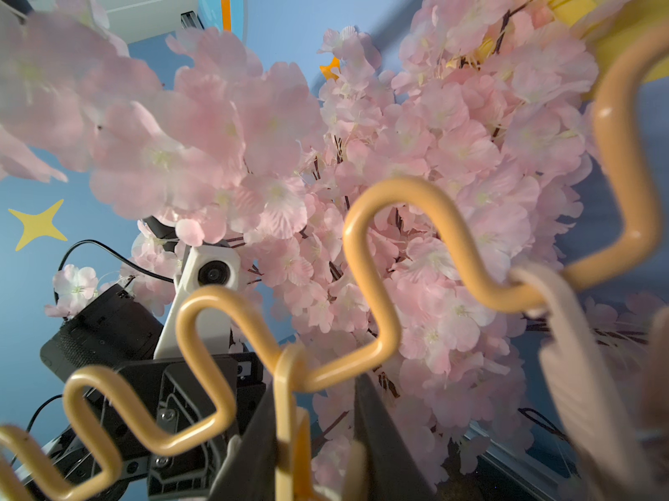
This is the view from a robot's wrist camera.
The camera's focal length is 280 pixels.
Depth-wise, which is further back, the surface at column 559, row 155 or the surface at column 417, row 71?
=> The surface at column 417, row 71 is the farther one.
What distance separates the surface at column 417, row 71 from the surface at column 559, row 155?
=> About 5.1 inches.
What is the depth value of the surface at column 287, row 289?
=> Estimated at 9.8 inches.
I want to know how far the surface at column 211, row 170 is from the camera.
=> Somewhere near 4.2 inches.
